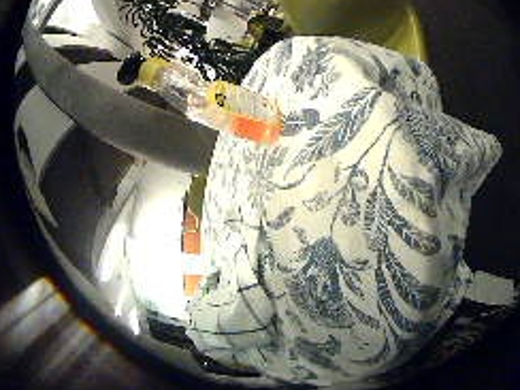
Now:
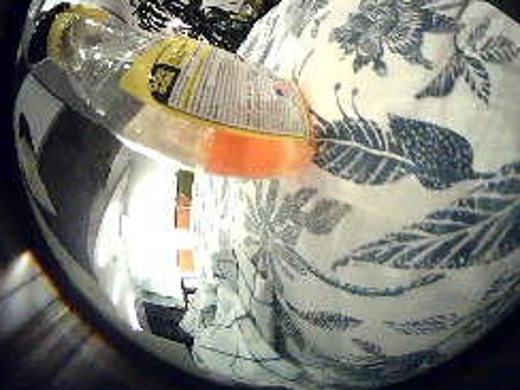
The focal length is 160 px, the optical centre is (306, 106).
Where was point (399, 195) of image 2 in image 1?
[302, 135]
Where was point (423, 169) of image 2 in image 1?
[307, 124]
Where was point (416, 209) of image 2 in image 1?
[306, 139]
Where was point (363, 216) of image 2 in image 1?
[293, 148]
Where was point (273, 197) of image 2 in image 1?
[264, 159]
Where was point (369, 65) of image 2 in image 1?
[299, 90]
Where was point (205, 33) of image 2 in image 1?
[212, 63]
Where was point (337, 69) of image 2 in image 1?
[290, 93]
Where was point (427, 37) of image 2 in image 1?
[316, 76]
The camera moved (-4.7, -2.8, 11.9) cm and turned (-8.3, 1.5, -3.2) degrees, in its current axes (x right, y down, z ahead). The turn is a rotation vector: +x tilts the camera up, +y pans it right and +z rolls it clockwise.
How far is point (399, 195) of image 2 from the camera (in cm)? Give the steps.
Same point in image 1: (302, 135)
Lens distortion: too large to triangulate
Depth by eye: about 5.2 cm
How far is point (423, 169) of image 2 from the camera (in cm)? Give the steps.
Same point in image 1: (307, 124)
Lens distortion: too large to triangulate
Depth by eye: about 4.9 cm
